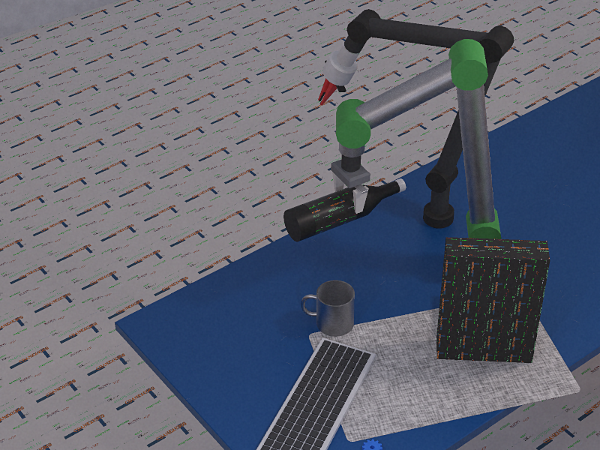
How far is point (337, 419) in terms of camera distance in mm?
2377

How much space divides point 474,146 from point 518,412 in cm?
128.4

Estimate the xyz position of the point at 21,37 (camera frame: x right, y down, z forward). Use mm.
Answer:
(-1273, -855, 5182)

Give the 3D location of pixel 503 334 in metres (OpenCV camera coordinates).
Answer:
(0.441, 0.236, 2.457)

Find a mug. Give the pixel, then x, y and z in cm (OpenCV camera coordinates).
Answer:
(333, 307), at (7.4, 18.4, 252.2)

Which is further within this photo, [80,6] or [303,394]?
[80,6]

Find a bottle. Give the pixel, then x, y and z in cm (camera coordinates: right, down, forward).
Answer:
(334, 210), at (7.8, -3.3, 254.6)

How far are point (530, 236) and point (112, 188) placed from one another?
77.82 inches

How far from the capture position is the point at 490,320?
243.4cm

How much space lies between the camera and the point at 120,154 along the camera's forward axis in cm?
448.9

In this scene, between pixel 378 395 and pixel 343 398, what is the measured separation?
80mm

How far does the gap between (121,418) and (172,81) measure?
6.147ft

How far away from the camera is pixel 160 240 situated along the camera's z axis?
13.424 ft

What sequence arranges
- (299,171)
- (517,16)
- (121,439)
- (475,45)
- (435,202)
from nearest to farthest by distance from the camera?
(475,45) → (435,202) → (121,439) → (299,171) → (517,16)

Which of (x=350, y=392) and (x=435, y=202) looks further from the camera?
(x=435, y=202)

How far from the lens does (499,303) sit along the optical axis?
2.399 metres

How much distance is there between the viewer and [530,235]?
9.316 feet

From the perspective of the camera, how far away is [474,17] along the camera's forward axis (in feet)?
17.290

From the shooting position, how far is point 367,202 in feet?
8.468
